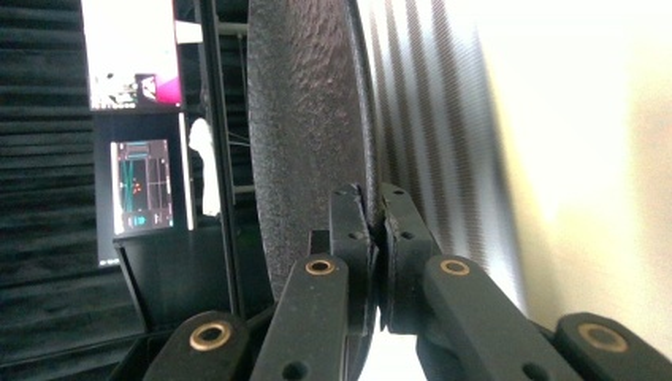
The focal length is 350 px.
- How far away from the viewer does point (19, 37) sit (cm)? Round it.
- 159 centimetres.
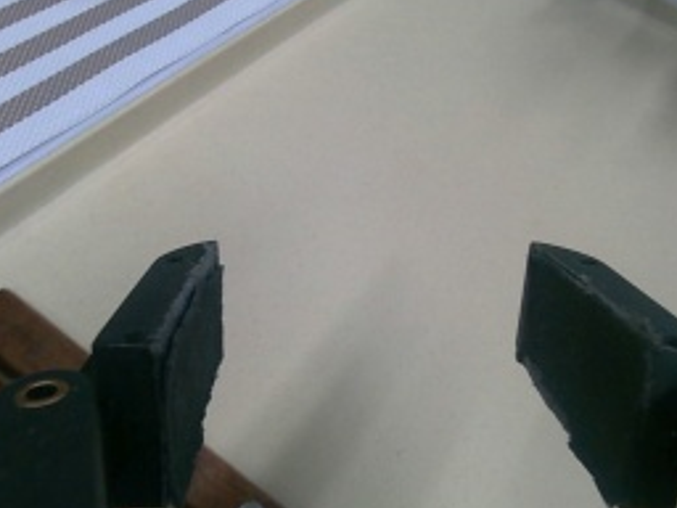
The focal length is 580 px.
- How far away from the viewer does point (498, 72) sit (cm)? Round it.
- 26 centimetres.
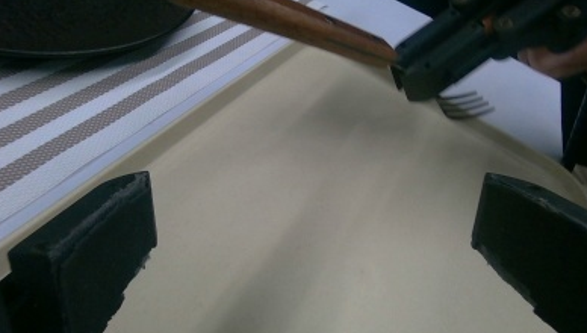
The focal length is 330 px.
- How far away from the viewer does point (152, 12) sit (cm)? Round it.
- 25 centimetres.
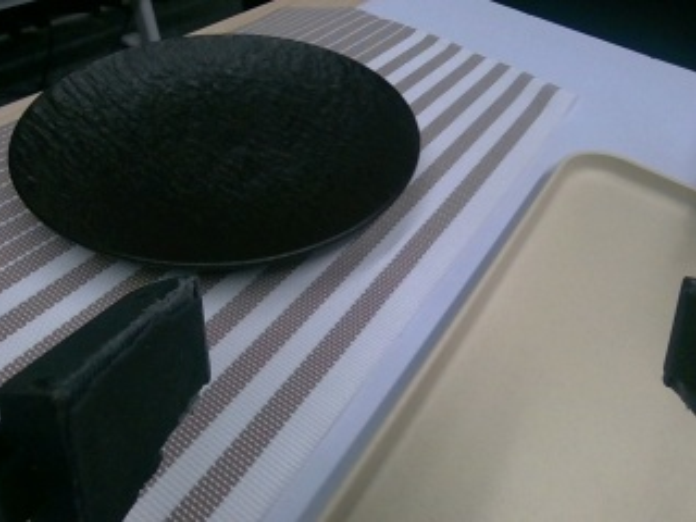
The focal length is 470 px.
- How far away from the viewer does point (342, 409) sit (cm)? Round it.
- 19 centimetres.
